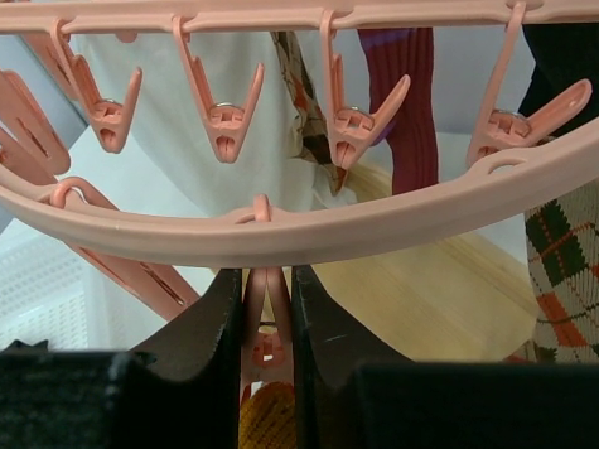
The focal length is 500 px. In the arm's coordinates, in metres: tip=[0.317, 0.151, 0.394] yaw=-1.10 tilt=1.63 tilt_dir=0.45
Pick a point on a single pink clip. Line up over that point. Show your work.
Single pink clip: at (265, 337)
Where the gripper would land: below the picture
Gap right in the picture: about -0.004 m
Gap up in the picture: about -0.021 m (as if seen from straight overhead; perspective puts the point's pixel above the landing spot)
Picture right, in the arm's axes = (cos(yaw), sin(yaw)) = (cos(-1.10), sin(-1.10)) = (0.454, -0.891)
Picture up, in the arm's axes = (-sin(yaw), cos(yaw)) = (0.891, 0.454)
Move = gap right * picture right + gap up * picture up = -0.004 * (0.454, -0.891) + (-0.021) * (0.891, 0.454) = (-0.021, -0.006) m
New position = tip + move = (0.317, 0.151) + (-0.021, -0.006) = (0.296, 0.145) m
Length of the move = sqrt((-0.021)^2 + (-0.006)^2) = 0.022 m
Already lined up (within 0.02 m)? 0.022 >= 0.02, so no
